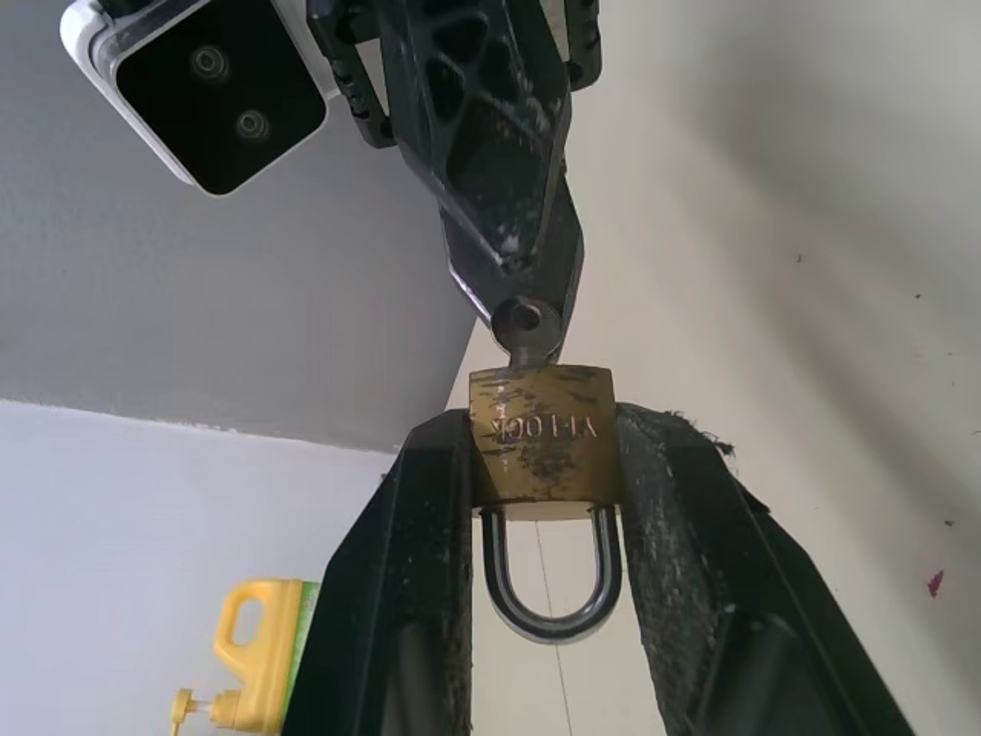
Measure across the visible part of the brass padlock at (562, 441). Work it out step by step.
Real span ≈ 2.1 cm
Edges: (475, 444), (616, 440)
Span in the image = √((616 − 475)² + (444 − 440)²) = 141 px
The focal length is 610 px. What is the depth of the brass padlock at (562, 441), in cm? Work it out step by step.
Depth = focal length × real span ÷ span in the image = 610 × 2.1 ÷ 141 = 9.1 cm
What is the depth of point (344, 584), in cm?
6.4
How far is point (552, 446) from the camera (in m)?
0.09
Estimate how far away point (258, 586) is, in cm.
68.3
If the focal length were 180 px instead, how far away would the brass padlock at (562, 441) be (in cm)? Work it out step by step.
Depth = focal length × real span ÷ span in the image = 180 × 2.1 ÷ 141 = 2.7 cm
